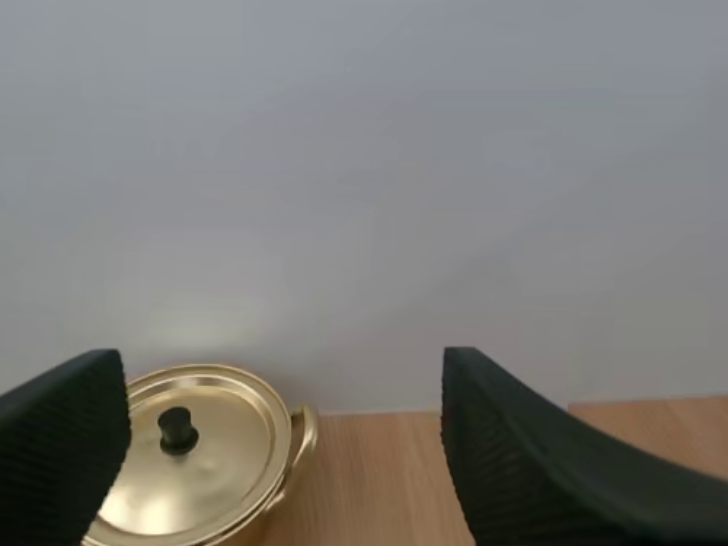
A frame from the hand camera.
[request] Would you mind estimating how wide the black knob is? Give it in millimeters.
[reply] 25 millimeters.
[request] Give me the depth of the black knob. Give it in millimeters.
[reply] 401 millimeters.
